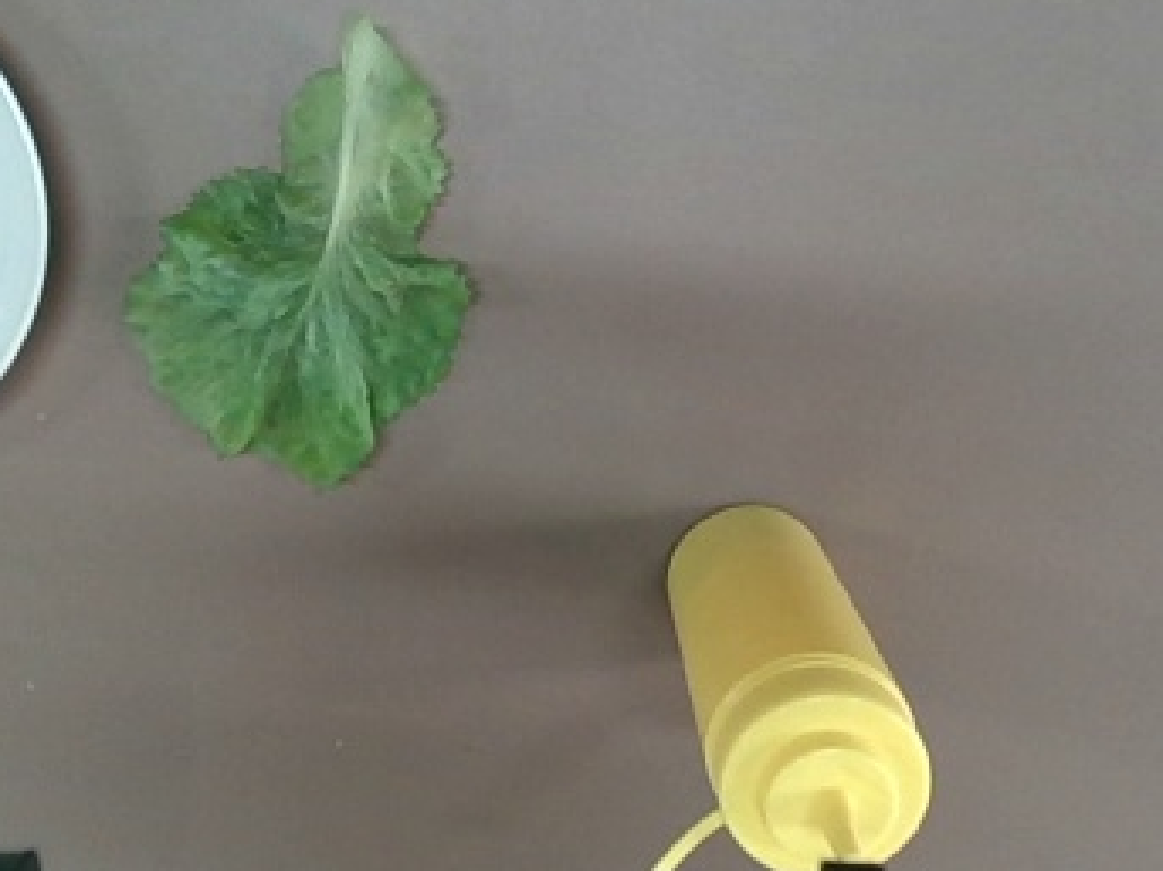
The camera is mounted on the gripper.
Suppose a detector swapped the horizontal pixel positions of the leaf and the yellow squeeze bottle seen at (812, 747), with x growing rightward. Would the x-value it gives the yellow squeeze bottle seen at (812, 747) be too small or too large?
Too small.
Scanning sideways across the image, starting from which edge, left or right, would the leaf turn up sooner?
Left.
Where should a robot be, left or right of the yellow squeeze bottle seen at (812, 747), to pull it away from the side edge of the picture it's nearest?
Left.
